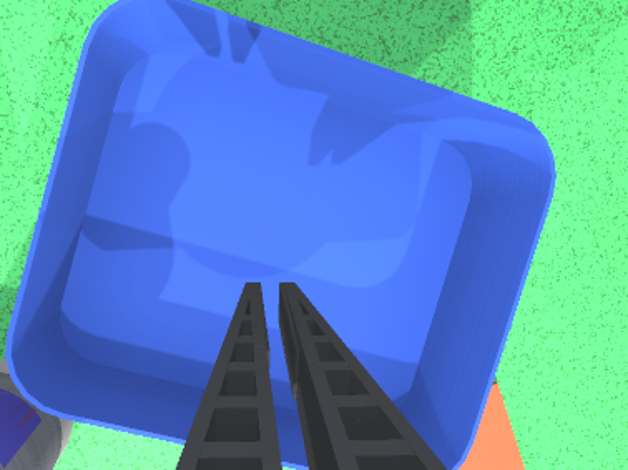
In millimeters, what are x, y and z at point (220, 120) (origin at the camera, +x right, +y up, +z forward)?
(-47, 56, 180)

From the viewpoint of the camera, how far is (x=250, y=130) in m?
0.184

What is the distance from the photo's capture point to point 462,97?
0.162 meters

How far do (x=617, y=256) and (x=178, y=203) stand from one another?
0.243 meters

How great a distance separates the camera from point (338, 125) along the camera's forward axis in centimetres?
19.6

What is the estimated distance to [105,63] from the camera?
0.140m

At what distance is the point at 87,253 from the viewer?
0.165 m

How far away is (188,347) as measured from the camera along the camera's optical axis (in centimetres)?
18.2

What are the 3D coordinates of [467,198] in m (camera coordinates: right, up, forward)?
(0.076, 0.019, 0.219)

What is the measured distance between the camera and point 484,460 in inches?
9.15

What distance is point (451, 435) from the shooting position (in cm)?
18.2
